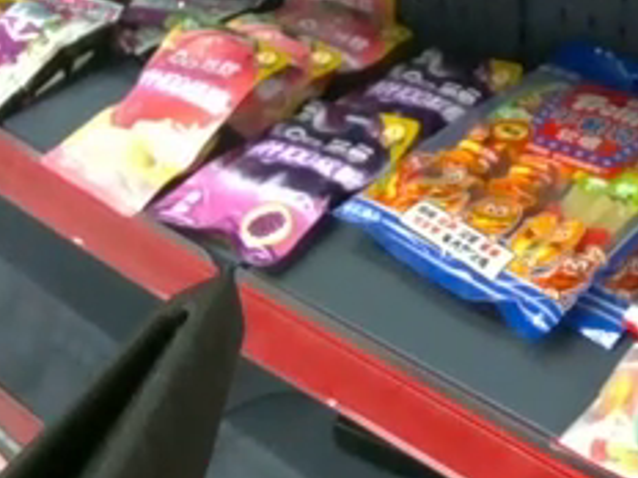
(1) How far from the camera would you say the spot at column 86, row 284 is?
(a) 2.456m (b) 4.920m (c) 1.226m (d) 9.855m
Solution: (c) 1.226m
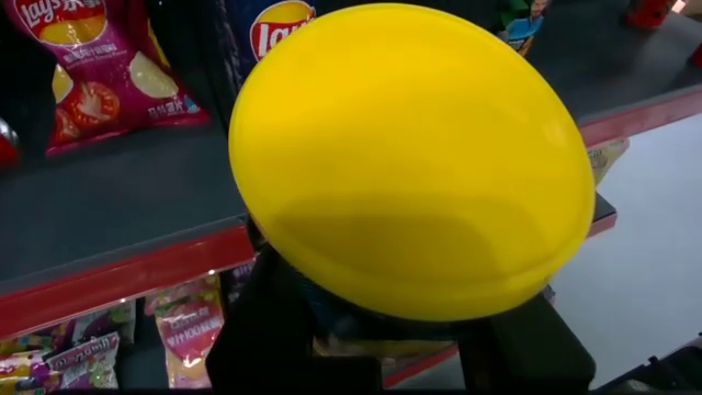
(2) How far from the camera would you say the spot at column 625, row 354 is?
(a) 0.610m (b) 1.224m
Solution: (b) 1.224m
